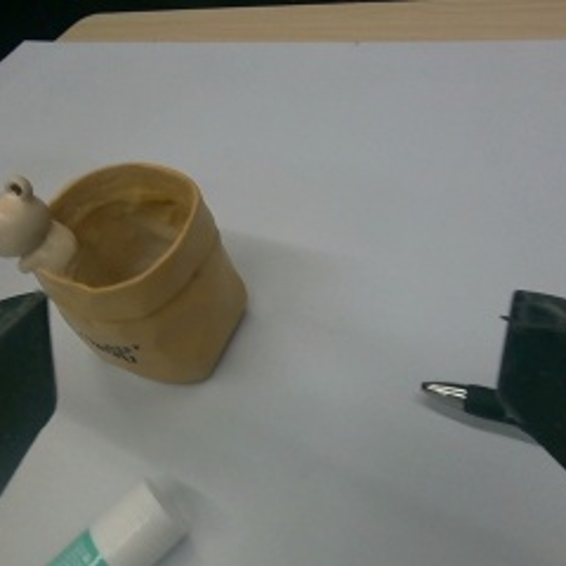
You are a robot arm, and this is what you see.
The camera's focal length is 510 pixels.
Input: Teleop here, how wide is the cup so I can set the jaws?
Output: Approx. 7.0cm.
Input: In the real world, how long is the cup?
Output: Approx. 10.2cm.
